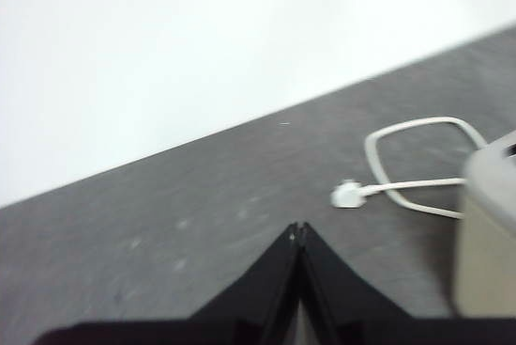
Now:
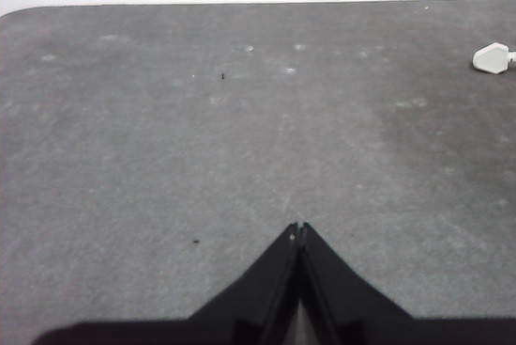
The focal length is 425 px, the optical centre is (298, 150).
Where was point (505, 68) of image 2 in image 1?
[359, 203]
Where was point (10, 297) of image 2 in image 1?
out of view
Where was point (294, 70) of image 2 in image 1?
[182, 267]
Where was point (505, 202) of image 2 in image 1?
out of view
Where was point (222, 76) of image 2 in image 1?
[114, 301]
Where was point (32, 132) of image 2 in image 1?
out of view
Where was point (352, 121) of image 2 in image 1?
hidden
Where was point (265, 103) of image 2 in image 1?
hidden
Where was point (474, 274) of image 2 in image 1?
out of view
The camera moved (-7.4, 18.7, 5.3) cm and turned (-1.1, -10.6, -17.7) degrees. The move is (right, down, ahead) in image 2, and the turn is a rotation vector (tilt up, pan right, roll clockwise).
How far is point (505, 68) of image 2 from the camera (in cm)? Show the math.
In image 1: (359, 203)
Lens distortion: small
Corrected for the turn = (359, 203) rotated by (1.1, 10.6, 17.7) degrees = (422, 226)
Shift in y = 226 - 68 = 158 px
Pixels from centre = 226 - 150 = 76 px
Depth = (focal length * move down - pixels from centre * move ahead) / shift = (425 * 18.7 - 76 * 5.3) / 158 = (7947.5 - 402.8) / 158 = 7544.7 / 158 = 47.8 cm
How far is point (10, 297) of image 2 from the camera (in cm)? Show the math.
In image 1: out of view, so can't triangulate
Estimated depth: about 24.0 cm
